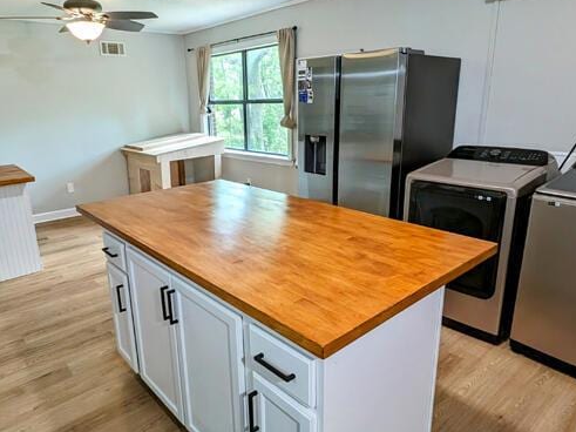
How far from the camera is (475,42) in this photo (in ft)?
9.58

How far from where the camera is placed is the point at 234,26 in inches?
187

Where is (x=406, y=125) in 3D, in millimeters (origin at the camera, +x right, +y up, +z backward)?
(771, 598, -2714)

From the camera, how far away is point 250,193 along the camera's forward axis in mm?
2285

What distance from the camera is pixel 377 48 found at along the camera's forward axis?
348 centimetres

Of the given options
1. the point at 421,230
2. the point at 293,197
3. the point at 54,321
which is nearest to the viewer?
the point at 421,230

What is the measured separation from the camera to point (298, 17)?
13.2 ft

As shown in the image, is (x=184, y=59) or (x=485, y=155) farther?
(x=184, y=59)

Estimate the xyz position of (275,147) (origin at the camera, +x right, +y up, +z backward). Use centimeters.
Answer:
(-16, 82, -482)

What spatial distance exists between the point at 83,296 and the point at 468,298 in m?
2.71

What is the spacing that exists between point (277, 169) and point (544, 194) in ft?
9.80

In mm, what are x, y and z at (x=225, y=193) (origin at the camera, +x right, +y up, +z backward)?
(-357, 131, -2292)

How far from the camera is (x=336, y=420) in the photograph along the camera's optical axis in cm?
106

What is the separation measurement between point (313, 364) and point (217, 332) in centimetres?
43

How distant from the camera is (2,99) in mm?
4307

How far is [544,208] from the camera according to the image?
6.98 feet

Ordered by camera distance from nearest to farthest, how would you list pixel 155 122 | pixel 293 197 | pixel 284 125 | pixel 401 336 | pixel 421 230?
pixel 401 336
pixel 421 230
pixel 293 197
pixel 284 125
pixel 155 122

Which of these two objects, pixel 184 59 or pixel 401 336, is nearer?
pixel 401 336

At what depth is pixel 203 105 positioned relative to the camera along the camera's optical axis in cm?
549

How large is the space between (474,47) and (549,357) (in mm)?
2045

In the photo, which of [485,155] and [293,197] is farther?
[485,155]

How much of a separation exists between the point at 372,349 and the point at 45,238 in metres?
4.27

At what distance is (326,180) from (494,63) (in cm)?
139
